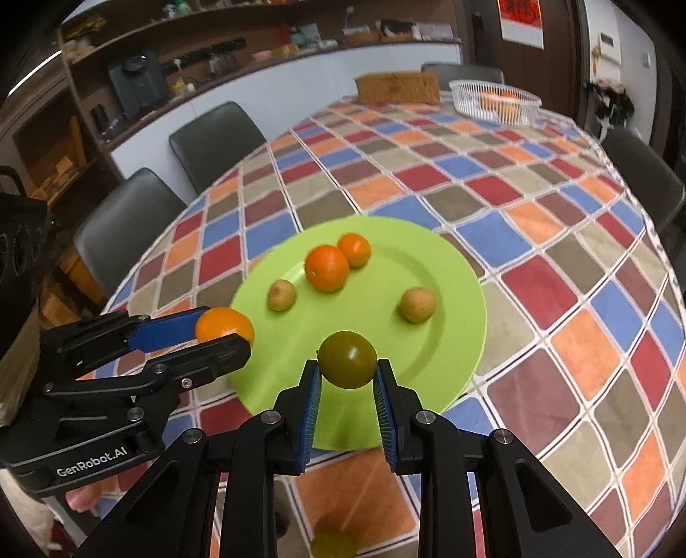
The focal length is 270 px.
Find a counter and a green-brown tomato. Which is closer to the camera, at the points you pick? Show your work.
Counter: pixel (257, 86), depth: about 95.3 cm
Green-brown tomato: pixel (347, 359), depth: about 11.1 cm
Compare the depths: 11.1 < 95.3
Answer: green-brown tomato
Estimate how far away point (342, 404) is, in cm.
17.3
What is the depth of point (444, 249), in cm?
22.8
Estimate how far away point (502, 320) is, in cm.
19.5
